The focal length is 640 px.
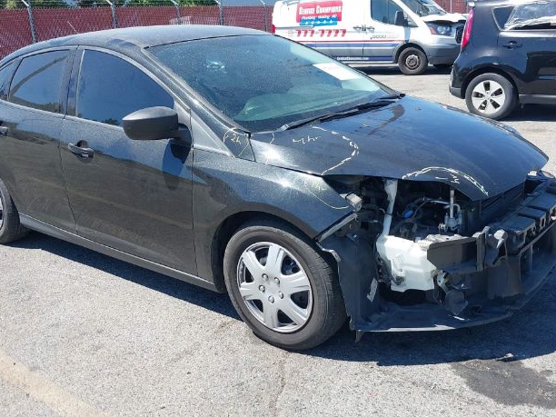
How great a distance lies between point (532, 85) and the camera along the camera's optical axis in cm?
854

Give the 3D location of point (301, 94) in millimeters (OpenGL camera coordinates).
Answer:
(147, 721, -4063)

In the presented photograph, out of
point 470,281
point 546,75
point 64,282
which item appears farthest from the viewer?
point 546,75

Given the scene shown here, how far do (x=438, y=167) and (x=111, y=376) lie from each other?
1995mm

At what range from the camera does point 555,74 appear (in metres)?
8.36

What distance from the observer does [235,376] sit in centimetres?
327

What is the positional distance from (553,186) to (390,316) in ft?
4.83

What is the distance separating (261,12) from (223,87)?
2005 cm

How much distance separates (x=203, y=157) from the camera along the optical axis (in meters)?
3.55

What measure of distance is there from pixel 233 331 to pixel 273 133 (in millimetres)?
1172

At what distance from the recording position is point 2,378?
338 centimetres

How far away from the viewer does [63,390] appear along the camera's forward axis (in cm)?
325

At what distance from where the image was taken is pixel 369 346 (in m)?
3.48

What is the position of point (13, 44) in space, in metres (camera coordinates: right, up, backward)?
(-6.35, 3.92, -15.16)

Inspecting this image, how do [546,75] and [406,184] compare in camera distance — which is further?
[546,75]

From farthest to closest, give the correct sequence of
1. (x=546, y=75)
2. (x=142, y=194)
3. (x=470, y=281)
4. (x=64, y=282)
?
(x=546, y=75), (x=64, y=282), (x=142, y=194), (x=470, y=281)

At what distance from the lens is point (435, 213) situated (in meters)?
3.37

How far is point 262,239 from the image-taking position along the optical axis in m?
3.33

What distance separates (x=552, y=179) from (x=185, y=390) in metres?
2.52

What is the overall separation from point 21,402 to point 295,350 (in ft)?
4.60

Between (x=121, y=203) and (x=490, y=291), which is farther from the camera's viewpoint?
(x=121, y=203)

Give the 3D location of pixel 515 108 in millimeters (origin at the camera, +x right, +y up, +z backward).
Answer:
(3274, 1379, -8902)
